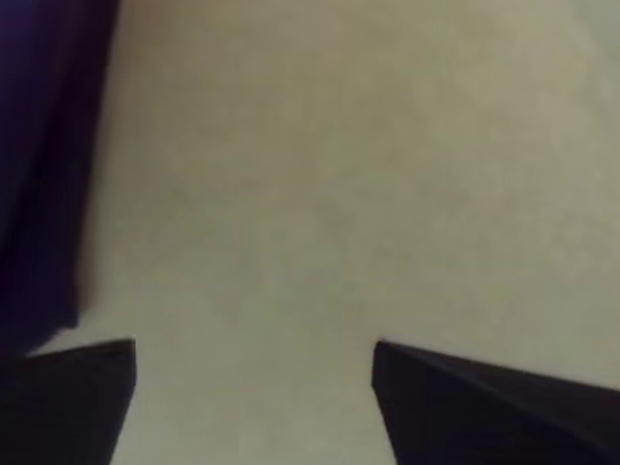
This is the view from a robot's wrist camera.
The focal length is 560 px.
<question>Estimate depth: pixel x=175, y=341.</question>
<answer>about 20.1 cm</answer>
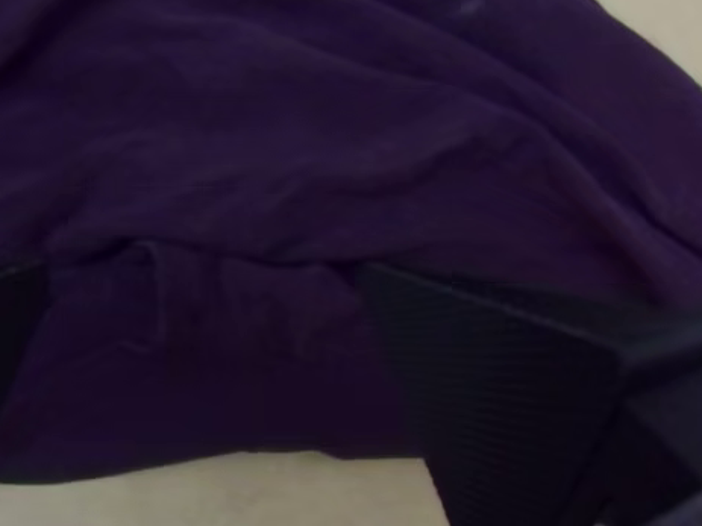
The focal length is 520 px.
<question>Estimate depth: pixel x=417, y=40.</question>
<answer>about 19.0 cm</answer>
